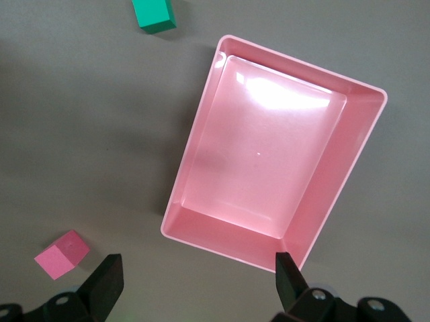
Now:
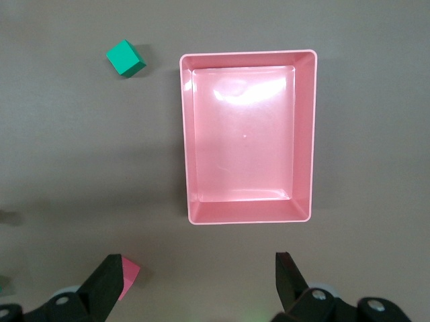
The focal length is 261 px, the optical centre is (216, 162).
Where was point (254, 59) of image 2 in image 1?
[308, 72]
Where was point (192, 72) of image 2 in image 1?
[228, 57]
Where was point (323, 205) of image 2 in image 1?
[312, 257]
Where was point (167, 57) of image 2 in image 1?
[204, 27]
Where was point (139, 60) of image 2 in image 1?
[170, 17]
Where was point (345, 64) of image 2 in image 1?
[405, 116]
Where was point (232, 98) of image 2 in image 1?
[262, 105]
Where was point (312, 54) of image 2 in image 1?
[383, 95]
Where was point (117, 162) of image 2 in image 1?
[103, 128]
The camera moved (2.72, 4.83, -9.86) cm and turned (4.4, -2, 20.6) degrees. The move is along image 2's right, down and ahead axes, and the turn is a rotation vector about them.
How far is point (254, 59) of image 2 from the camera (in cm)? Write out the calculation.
Same point in image 1: (308, 72)
Lens distortion: small
Corrected for the turn = (308, 72) rotated by (-4.4, 2, -20.6) degrees = (282, 65)
Parallax in x = 282 - 254 = 28 px
Pixels from centre = 282 - 216 = 66 px
Depth = (focal length · move right - pixels from centre · move ahead) / parallax = (261 · 2.72 - 66 · (-9.86)) / 28 = (709.92 - (-650.76)) / 28 = 1360.68 / 28 = 48.6 cm
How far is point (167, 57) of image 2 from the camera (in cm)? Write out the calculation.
Same point in image 1: (204, 27)
Lens distortion: small
Corrected for the turn = (204, 27) rotated by (-4.4, 2, -20.6) degrees = (172, 62)
Parallax in x = 172 - 167 = 5 px, too small to triangulate
Depth ≈ 54.3 cm
